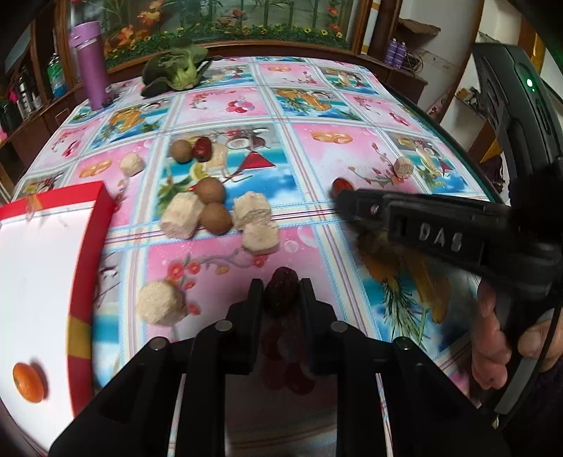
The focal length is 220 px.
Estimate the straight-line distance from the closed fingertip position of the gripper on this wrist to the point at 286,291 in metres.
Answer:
0.014

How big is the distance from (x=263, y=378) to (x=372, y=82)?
2.001 ft

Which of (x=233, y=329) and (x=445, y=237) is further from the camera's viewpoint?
(x=233, y=329)

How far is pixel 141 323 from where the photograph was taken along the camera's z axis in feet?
0.346

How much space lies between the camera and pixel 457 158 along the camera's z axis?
11.11 inches

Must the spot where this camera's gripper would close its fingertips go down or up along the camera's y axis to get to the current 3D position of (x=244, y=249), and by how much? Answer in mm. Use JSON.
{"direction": "up", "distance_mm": 23}

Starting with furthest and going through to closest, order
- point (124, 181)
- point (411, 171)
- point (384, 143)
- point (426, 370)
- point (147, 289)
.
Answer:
point (384, 143)
point (411, 171)
point (124, 181)
point (147, 289)
point (426, 370)

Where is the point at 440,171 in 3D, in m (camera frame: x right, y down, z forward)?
(0.231, -0.088, 0.238)

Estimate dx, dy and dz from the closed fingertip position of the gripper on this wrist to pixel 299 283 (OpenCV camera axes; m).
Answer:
(0.012, -0.006, -0.011)

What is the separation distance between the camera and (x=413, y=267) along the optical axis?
0.146 m

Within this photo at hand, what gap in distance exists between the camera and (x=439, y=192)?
209 millimetres

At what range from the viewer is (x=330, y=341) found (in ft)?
0.235

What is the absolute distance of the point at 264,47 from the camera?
84.7cm

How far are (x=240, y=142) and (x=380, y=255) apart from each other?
0.171m

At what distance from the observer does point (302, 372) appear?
10.2 cm

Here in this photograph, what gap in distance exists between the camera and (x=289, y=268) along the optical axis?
0.138 meters

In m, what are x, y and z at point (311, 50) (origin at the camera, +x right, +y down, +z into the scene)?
(0.182, -1.036, 0.901)

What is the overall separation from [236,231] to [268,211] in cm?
2.8

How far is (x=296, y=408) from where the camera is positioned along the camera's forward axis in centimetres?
8.9

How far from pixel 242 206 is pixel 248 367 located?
95 mm

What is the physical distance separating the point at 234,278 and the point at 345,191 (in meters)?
0.094

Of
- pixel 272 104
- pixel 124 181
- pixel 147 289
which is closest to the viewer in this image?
pixel 147 289

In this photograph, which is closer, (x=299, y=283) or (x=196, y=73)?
(x=299, y=283)

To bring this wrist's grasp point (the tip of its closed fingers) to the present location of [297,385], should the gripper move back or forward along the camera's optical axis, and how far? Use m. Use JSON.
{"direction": "back", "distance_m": 0.033}

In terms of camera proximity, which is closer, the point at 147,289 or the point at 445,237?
the point at 445,237

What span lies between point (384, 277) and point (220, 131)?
0.217 metres

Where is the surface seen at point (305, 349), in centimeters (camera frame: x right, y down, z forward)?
(1.5, 6.7, 11.0)
